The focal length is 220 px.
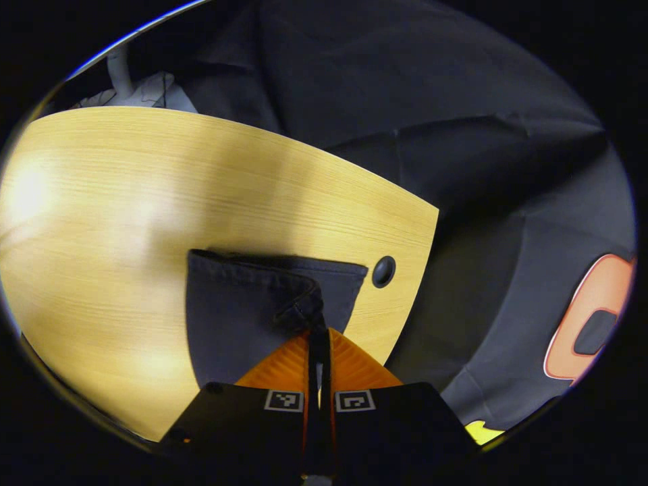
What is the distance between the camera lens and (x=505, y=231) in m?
0.292

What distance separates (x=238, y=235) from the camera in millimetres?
191

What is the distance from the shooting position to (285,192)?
20.9 cm

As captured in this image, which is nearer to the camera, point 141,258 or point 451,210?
point 141,258

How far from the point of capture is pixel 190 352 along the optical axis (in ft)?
0.586

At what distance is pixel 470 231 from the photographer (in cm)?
35.4

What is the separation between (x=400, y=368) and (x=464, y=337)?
183mm

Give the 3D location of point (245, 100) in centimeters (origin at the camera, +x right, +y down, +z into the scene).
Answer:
(-28.6, -59.0, 58.8)

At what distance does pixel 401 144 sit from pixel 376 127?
0.283 ft

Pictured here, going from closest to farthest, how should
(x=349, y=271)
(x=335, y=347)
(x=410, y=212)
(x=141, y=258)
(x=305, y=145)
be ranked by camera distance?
(x=335, y=347), (x=141, y=258), (x=305, y=145), (x=349, y=271), (x=410, y=212)

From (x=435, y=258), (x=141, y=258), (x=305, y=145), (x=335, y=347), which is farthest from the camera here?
(x=435, y=258)

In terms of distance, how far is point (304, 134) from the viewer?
632 mm

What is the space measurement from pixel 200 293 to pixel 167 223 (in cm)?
7.6

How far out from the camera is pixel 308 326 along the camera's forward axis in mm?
142

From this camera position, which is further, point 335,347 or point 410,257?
point 410,257

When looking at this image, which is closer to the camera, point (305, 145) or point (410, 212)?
point (305, 145)

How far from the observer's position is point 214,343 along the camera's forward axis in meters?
0.179

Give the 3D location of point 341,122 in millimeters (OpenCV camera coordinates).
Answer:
(50, -403, 544)

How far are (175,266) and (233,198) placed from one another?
9.0cm

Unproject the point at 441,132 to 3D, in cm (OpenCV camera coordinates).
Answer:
(29.5, -31.9, 42.1)

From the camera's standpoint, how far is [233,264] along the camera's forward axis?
16.9cm

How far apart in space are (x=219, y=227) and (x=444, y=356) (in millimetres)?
459

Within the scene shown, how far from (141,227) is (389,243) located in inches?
12.68
